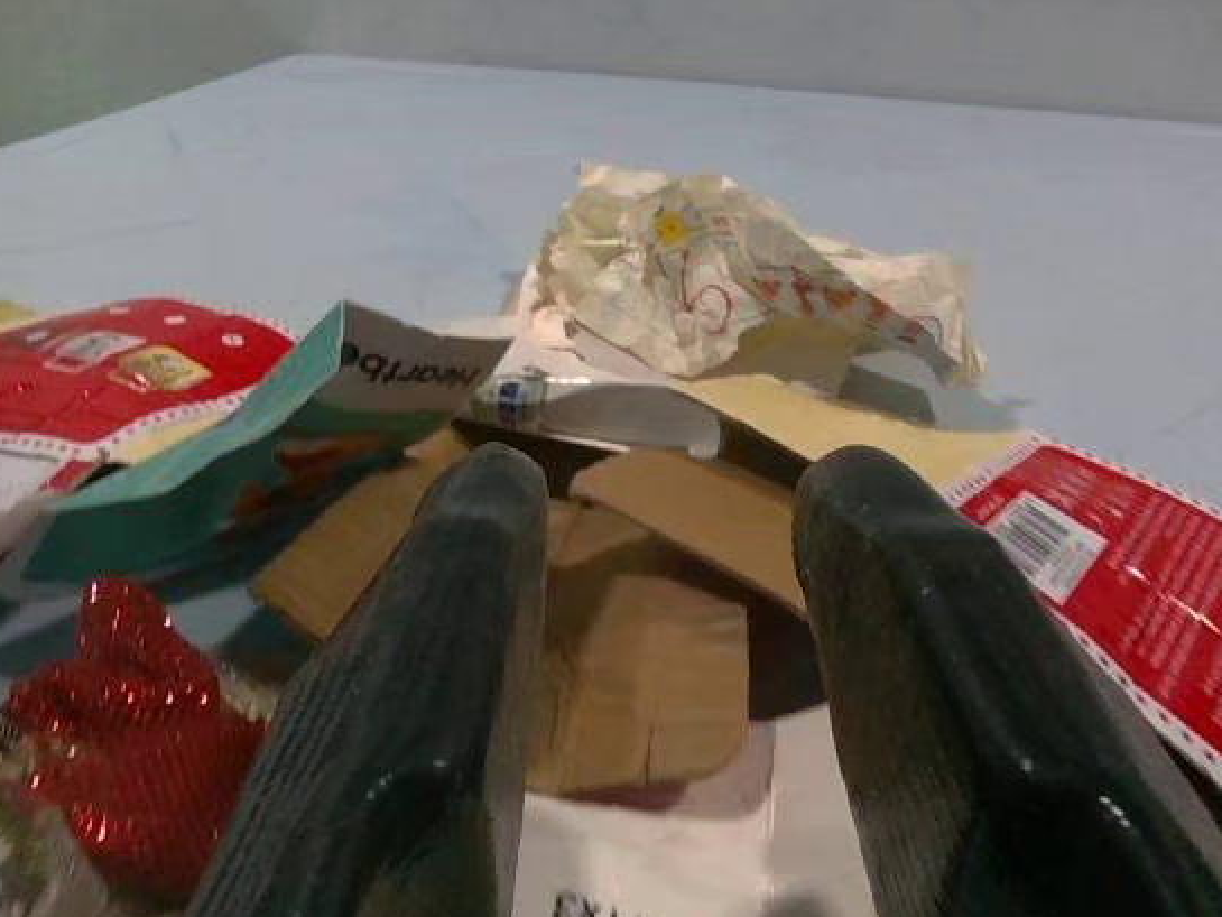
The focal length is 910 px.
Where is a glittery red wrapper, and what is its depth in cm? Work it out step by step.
Location: (142, 763)
Edge pixels: (65, 813), (213, 669)
Span in the image = sqrt((213 - 65)^2 + (813 - 669)^2) = 206 px
Real span: about 2.6 cm
Depth = focal length * real span / span in the image = 910 * 2.6 / 206 = 11.5 cm
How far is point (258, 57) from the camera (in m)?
0.852
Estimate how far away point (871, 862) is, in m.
0.083
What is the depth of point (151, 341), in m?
0.228
